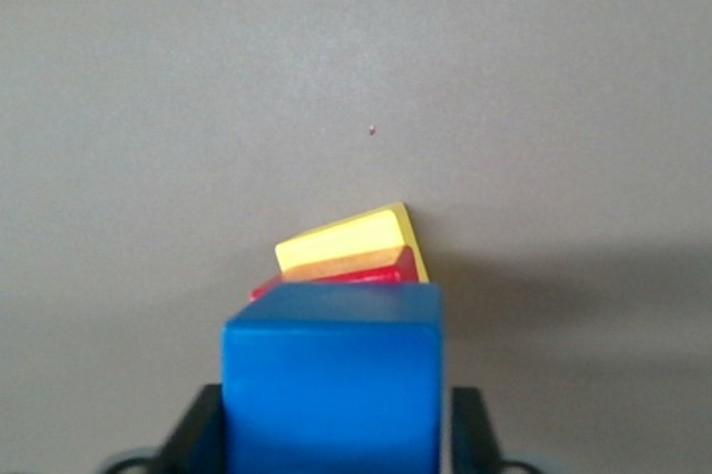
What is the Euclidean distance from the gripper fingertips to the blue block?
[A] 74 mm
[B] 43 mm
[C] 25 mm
C

